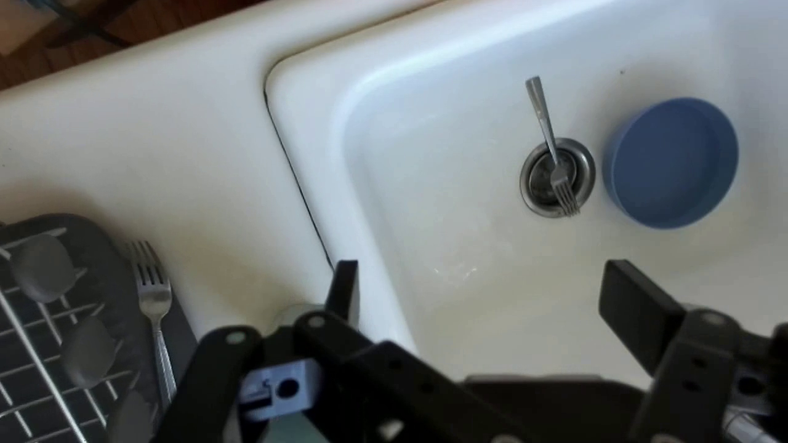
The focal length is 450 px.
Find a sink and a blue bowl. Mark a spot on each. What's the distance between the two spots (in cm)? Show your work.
Sink: at (431, 184), depth ~ 54.5 cm
Blue bowl: at (675, 162), depth ~ 59.1 cm
Offset in the image plane ~ 32.3 cm
Depth offset = 59.1 - 54.5 = 4.6 cm
Distance = sqrt(offset in the image plane**2 + depth offset**2) = sqrt(32.3**2 + 4.6**2) = 32.6 cm
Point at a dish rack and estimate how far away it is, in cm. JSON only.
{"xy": [37, 363], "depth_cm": 32.8}
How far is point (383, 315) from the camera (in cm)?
42.3
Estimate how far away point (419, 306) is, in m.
0.573
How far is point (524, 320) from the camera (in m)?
0.596
